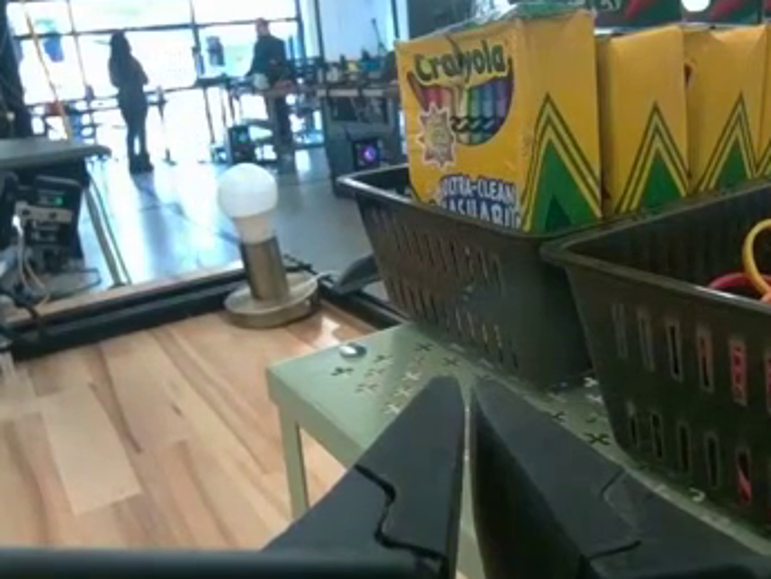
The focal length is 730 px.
The planar move that aligns the end effector with the yellow-and-green crayon box located at (x=497, y=74) is 1.5 cm to the right and 3.9 cm up.
Measured against the claw, the yellow crayon box located at (x=720, y=50) lies right.
The approach depth from the fingertips to the yellow-and-green crayon box located at (x=497, y=74) is about 11.2 cm.
In the gripper's forward direction, the gap from the tips to the yellow crayon box located at (x=720, y=50) measures 12.9 cm.
Pointing the TCP at the yellow crayon box located at (x=720, y=50) means moving it in the image up.
